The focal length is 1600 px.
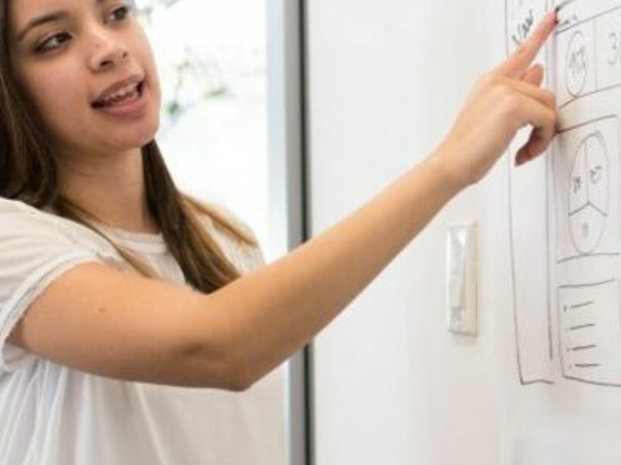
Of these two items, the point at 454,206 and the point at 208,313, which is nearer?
the point at 208,313

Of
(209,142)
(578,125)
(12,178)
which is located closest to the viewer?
(578,125)

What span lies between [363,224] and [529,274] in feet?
0.58

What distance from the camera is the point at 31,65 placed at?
4.65ft

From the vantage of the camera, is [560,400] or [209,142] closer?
[560,400]

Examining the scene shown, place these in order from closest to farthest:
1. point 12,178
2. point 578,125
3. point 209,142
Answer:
1. point 578,125
2. point 12,178
3. point 209,142

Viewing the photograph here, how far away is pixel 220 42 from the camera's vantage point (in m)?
2.68

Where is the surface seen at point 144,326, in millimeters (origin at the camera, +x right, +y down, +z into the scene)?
(-122, 69, 1195)

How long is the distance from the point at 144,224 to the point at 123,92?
18 centimetres

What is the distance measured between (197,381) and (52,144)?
353mm

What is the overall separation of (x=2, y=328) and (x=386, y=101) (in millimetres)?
542

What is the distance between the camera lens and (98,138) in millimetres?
1414

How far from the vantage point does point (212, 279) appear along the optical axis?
1.51 metres

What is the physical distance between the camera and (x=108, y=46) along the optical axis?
1.40 metres

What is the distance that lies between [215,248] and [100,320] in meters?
0.33

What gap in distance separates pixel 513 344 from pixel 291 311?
0.77 feet

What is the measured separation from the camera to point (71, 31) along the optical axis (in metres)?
1.42

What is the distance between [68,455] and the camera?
1386 millimetres

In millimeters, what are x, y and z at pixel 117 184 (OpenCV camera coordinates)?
(-178, -45, 1510)

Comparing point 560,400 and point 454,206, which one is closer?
point 560,400

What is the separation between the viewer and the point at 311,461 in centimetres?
203

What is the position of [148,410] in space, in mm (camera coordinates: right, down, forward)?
(-138, 154, 1396)

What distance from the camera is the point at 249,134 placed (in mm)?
2567
